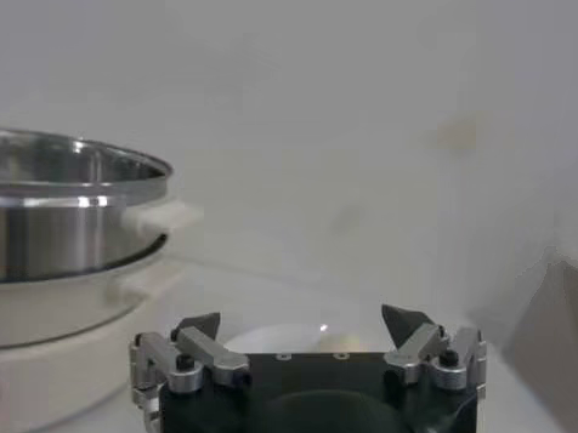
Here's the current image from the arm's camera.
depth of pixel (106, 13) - 67.5 cm
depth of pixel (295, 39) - 65.9 cm
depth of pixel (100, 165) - 48.1 cm
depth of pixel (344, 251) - 70.9 cm
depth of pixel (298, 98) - 67.0 cm
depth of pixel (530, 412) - 58.4 cm
